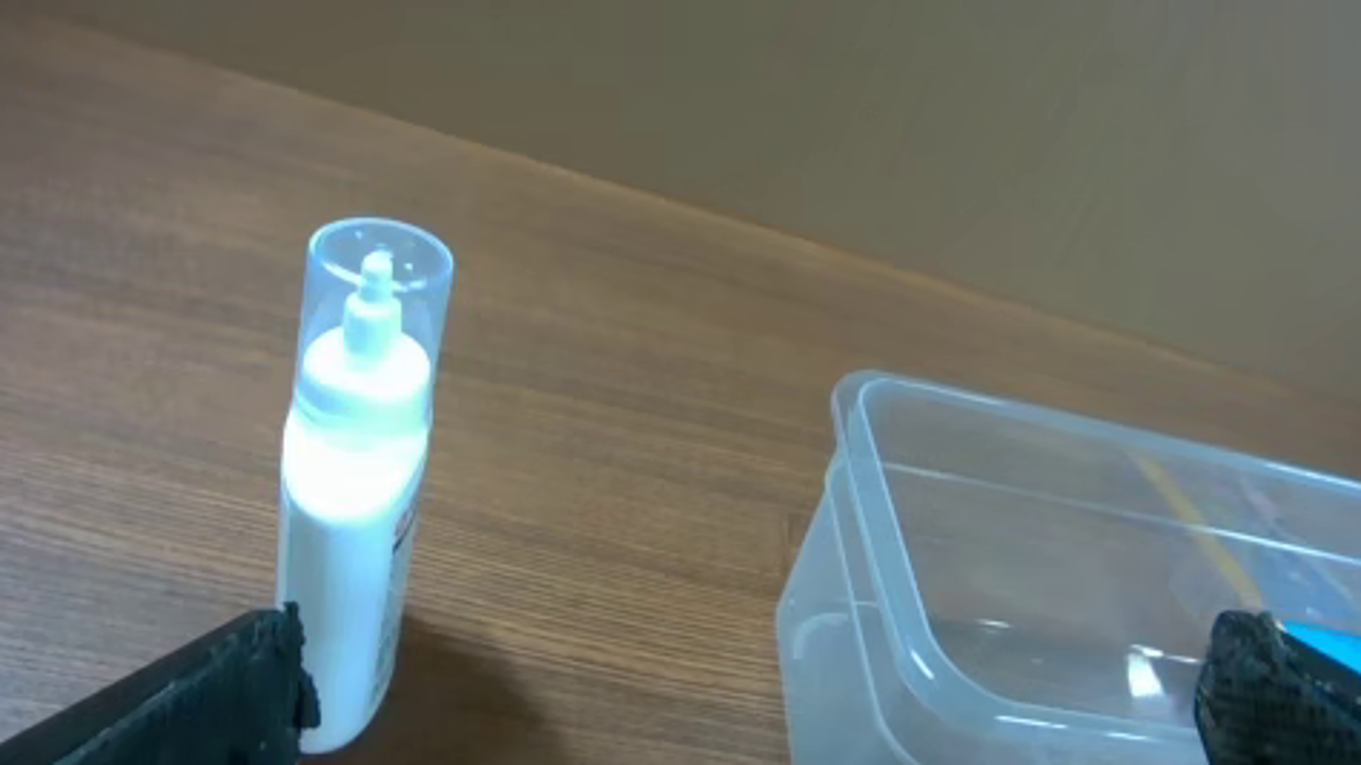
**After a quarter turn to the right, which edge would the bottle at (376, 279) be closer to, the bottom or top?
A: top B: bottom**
A

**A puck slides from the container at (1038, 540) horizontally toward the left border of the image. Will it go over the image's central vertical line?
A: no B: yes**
B

